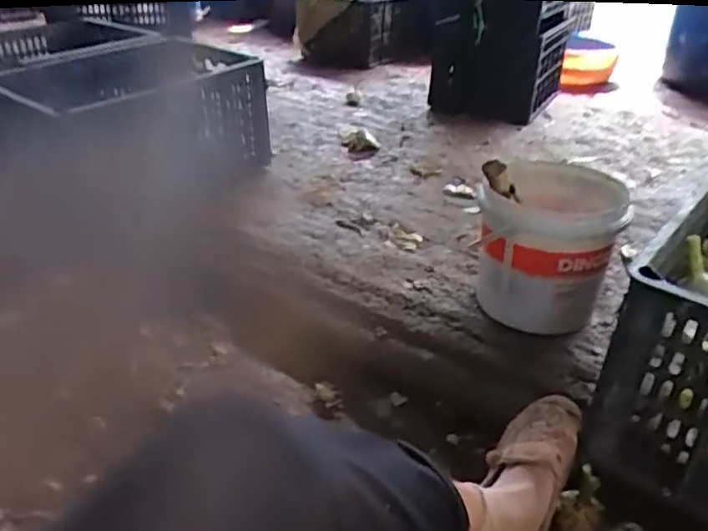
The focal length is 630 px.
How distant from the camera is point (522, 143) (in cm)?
144.2

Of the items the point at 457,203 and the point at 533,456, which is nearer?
the point at 533,456

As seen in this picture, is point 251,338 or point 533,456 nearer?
point 533,456

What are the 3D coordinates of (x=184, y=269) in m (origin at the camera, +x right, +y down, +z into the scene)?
(-0.311, 0.007, 1.162)

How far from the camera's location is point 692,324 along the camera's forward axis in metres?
0.543

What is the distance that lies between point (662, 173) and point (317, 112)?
82.4 cm

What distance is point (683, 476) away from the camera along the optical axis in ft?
2.015

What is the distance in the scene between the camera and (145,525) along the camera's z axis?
1.222 ft

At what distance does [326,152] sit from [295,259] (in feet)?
1.302

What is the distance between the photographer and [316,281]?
3.341 feet

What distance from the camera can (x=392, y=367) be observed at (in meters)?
0.879

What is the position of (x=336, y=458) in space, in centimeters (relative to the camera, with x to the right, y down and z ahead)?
(-1.1, 11.8, 38.5)

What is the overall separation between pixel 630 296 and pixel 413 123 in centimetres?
106.5

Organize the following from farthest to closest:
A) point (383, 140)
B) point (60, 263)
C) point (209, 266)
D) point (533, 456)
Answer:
1. point (383, 140)
2. point (60, 263)
3. point (209, 266)
4. point (533, 456)

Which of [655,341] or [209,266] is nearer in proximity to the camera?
[655,341]

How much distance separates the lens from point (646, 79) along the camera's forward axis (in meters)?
1.940

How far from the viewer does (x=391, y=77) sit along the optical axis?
1.708m

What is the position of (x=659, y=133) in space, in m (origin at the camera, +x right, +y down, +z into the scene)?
(0.734, -0.317, 1.514)

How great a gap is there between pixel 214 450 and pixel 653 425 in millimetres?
440

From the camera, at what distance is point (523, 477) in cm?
63.1

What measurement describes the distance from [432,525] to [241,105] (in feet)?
3.211

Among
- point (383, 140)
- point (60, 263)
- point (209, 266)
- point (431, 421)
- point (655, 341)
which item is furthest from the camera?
point (383, 140)

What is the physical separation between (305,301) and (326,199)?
0.302 m
